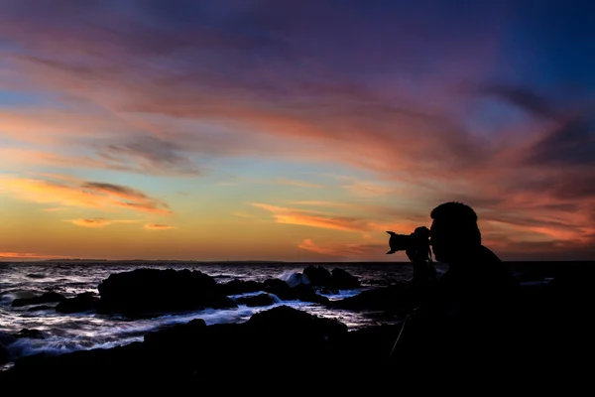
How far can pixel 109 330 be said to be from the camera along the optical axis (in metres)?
20.8

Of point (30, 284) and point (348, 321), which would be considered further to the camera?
point (30, 284)

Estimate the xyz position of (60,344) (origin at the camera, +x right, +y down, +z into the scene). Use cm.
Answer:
(-992, 613, 1709)

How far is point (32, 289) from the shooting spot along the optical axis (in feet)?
148

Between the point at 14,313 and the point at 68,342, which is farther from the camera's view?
the point at 14,313

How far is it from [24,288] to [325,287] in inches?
1416

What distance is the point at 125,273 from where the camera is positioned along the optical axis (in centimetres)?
3075

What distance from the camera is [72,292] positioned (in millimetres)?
44812

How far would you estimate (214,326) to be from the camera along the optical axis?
13945 mm

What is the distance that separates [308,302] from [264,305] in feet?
18.2

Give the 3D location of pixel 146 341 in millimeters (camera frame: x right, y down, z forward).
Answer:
(-4502, 4266, 12133)

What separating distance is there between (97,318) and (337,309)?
1635cm

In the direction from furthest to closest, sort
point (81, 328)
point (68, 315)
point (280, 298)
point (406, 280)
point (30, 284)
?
point (406, 280)
point (30, 284)
point (280, 298)
point (68, 315)
point (81, 328)

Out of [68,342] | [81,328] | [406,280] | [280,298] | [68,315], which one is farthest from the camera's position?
[406,280]

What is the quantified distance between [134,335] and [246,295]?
21.6 m

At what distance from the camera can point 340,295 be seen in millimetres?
46188

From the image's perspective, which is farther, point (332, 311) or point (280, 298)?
point (280, 298)

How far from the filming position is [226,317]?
25.8 metres

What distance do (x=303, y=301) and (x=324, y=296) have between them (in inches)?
217

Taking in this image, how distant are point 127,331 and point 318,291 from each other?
3018cm

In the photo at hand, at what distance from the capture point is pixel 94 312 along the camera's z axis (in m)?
27.4

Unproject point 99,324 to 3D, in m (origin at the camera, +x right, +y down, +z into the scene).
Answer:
(-11.10, 7.04, 22.86)

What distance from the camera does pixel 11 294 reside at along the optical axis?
39.1 meters
